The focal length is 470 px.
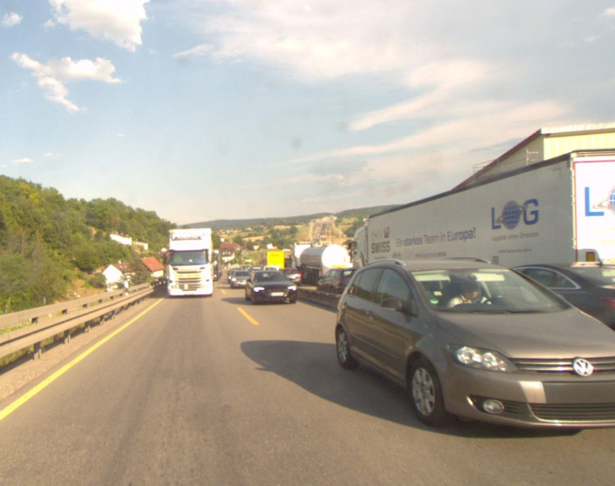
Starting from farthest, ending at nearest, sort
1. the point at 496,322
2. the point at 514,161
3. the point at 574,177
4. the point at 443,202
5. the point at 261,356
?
the point at 514,161
the point at 443,202
the point at 574,177
the point at 261,356
the point at 496,322

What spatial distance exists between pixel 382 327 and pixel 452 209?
1280 centimetres

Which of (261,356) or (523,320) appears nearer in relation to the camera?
(523,320)

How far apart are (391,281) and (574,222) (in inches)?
303

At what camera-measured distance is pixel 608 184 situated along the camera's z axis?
1290 cm

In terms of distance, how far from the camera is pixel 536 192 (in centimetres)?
1385

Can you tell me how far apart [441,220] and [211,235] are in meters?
15.4

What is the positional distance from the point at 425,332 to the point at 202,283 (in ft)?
73.9

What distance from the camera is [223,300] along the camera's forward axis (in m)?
24.0

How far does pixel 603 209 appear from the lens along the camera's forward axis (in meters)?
12.9

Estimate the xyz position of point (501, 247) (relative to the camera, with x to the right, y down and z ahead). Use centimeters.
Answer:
(517, 20, 1519)

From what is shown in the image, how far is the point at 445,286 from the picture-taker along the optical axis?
650 centimetres

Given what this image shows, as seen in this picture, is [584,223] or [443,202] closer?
[584,223]

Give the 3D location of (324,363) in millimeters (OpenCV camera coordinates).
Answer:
(200, 2056, 8208)

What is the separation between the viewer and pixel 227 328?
12958mm

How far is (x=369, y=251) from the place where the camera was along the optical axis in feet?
84.0

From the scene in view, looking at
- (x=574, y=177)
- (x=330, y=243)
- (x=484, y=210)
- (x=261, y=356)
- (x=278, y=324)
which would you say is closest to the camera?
(x=261, y=356)

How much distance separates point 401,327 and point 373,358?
637 mm

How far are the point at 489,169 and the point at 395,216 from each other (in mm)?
15049

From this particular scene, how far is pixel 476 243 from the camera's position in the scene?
16.4m

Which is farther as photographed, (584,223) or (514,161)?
(514,161)

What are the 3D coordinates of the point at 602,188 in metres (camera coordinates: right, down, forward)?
(6.37, -1.15, 12.87)

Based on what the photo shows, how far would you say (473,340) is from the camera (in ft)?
16.8
